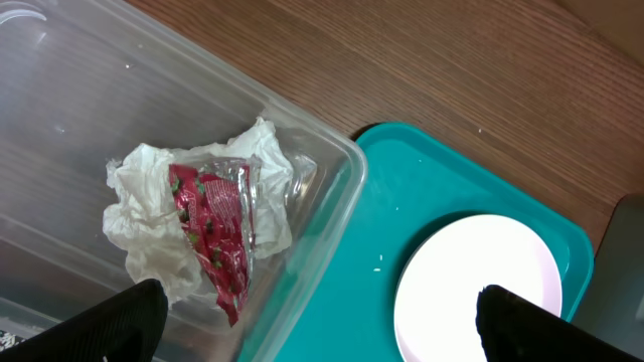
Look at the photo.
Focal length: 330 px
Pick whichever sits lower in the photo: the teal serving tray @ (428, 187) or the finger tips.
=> the finger tips
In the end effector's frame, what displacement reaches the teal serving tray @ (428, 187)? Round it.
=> right: 11 cm, then down: 8 cm, then forward: 22 cm
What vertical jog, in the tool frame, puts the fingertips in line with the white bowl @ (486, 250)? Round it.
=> down: 14 cm
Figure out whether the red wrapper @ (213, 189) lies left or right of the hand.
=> left
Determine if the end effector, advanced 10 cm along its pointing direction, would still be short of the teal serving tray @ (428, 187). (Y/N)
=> Y
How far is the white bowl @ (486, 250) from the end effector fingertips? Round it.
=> about 30 cm
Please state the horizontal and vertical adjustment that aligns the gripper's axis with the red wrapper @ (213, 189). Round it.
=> left: 8 cm, then down: 4 cm
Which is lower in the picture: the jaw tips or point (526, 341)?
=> point (526, 341)
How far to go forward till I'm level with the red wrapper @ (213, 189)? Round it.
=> about 14 cm
